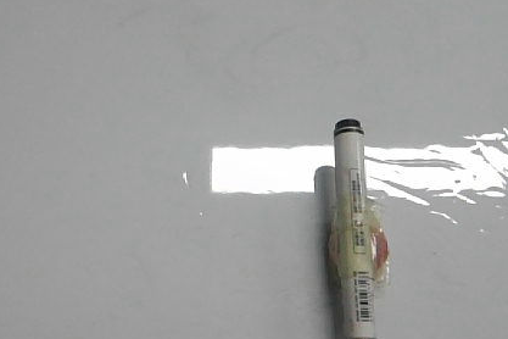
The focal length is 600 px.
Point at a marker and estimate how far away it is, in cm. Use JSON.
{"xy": [356, 255], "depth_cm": 29.2}
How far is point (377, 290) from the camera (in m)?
0.310
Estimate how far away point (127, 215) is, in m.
0.313
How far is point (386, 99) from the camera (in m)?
0.352
